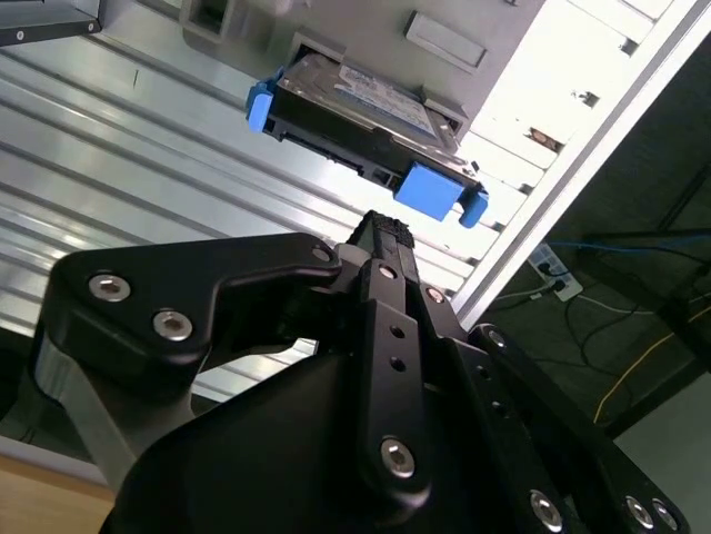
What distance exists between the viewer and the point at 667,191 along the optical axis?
1.20m

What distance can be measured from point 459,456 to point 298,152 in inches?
12.28

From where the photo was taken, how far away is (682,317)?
1.31 meters

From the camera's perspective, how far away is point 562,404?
0.11 meters

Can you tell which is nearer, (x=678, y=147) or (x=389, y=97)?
(x=389, y=97)

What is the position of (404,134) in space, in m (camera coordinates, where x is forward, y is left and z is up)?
(0.204, -0.024, 0.060)

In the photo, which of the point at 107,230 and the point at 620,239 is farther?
the point at 620,239

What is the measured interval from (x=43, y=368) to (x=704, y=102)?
4.686 feet

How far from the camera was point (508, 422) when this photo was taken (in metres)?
0.08

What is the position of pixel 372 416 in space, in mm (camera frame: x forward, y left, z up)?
(71, -3, -25)

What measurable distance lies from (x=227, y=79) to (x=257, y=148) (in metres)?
0.06

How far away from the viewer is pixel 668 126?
3.653 feet

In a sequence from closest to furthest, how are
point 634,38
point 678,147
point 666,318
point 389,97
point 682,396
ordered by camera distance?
1. point 389,97
2. point 634,38
3. point 678,147
4. point 666,318
5. point 682,396

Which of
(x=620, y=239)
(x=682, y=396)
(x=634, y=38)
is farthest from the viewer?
(x=682, y=396)

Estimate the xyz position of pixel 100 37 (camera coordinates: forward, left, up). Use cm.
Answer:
(31.8, 18.5, 16.5)

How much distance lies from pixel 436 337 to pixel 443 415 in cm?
2.4

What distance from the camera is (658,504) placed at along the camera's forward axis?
0.285 feet

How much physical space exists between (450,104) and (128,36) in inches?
9.39

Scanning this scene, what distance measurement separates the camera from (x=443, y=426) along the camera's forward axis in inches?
3.40

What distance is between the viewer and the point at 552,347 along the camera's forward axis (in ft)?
4.97

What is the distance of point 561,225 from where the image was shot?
1.27 metres

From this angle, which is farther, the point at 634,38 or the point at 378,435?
the point at 634,38

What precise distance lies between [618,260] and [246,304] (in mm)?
1432
